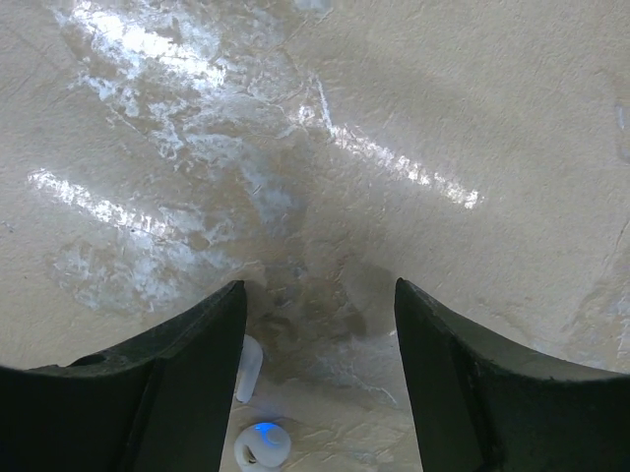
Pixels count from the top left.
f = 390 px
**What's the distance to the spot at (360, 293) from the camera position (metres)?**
Around 0.156 metres

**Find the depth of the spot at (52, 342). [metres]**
Around 0.151 metres

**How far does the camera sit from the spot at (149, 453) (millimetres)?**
Around 70 millimetres

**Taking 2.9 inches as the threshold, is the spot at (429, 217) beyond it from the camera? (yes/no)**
Yes

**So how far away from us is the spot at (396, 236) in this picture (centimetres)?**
Around 15.2 centimetres

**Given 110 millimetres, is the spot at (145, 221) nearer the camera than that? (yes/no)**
No

